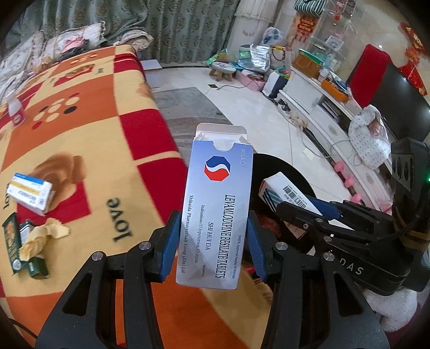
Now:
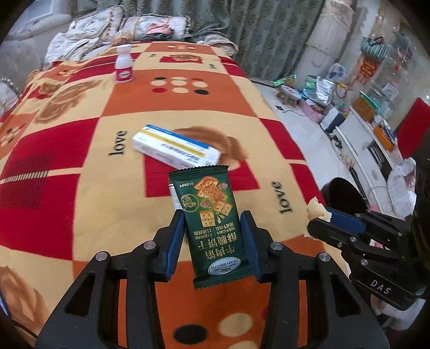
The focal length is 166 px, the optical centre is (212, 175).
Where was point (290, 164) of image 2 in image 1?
[140, 165]
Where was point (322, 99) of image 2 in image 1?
[259, 66]
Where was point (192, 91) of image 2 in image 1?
[61, 113]
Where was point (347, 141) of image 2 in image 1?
[294, 102]
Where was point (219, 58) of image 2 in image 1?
[115, 56]
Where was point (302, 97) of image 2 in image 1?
[237, 69]
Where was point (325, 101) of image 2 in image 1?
[263, 67]
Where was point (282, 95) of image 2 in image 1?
[215, 72]
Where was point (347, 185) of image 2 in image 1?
[269, 160]
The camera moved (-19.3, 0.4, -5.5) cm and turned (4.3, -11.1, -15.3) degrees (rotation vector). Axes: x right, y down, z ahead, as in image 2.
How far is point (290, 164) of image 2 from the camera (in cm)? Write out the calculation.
In image 1: (140, 165)
Lens distortion: too large to triangulate
Depth by eye: about 28.3 cm
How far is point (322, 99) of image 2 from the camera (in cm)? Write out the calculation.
In image 1: (259, 66)
Lens distortion: too large to triangulate
Depth by eye: about 149.3 cm
